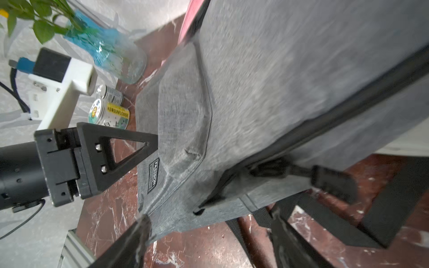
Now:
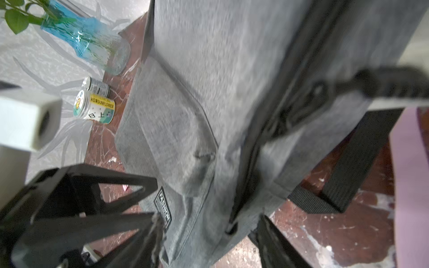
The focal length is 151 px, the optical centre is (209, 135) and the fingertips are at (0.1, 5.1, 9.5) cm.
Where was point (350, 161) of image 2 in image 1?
[393, 196]
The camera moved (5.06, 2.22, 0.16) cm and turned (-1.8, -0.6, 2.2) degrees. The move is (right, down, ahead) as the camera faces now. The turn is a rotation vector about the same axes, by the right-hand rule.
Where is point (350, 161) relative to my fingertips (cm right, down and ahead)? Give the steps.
Match in image 1: (393, 196)
Lens distortion: small
Corrected for the turn = (393, 196) rotated by (1.8, 0.6, -2.2) degrees = (397, 184)
Disparity in x = 397 - 350 = 47 px
Pixels from centre = 397 - 209 = 188 px
Depth = (focal length · move right - pixels from centre · move ahead) / disparity = (151 · 5.06 - 188 · 0.16) / 47 = (764.06 - 30.08) / 47 = 733.98 / 47 = 15.6 cm
Right of the camera = (x - centre x) · depth / focal length = (350 - 209) · 15.6 / 151 = 14.6 cm
Down from the camera = (y - centre y) · depth / focal length = (161 - 135) · 15.6 / 151 = 2.7 cm
Offset = (right, down, depth) - fingertips = (14.6, 2.7, 15.6) - (0.1, 5.1, 9.5) = (14.5, -2.4, 6.1) cm
Between the fingers? no
